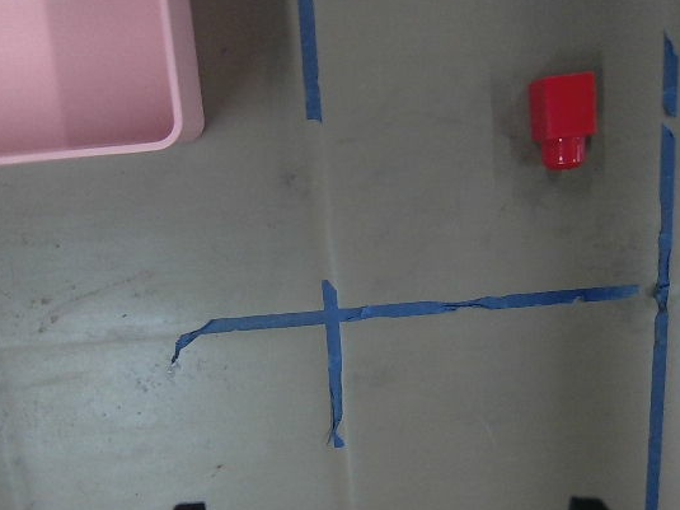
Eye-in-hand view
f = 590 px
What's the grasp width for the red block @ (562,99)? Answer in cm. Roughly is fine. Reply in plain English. Edge to edge, the red block @ (562,99) spans 4 cm.
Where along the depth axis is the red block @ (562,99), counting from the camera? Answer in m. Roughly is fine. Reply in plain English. The camera sees the red block @ (562,99) at a depth of 0.36 m.
